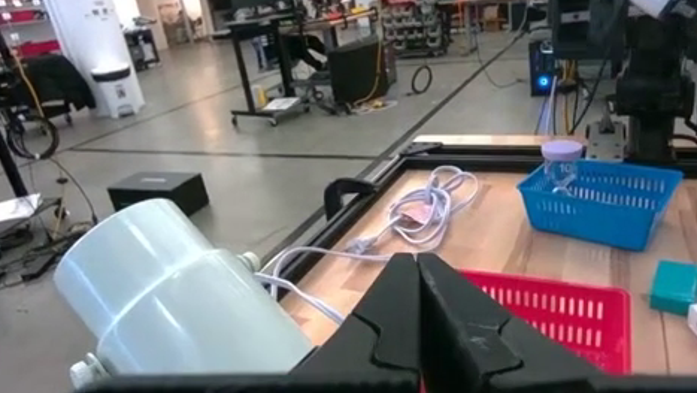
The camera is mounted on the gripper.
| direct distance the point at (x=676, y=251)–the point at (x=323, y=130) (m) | 3.65 |
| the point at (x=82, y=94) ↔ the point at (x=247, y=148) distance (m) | 2.07 |
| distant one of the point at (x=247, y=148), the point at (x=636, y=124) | point at (x=247, y=148) |
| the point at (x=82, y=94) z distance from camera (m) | 4.79 |
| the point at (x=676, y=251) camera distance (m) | 0.48 |
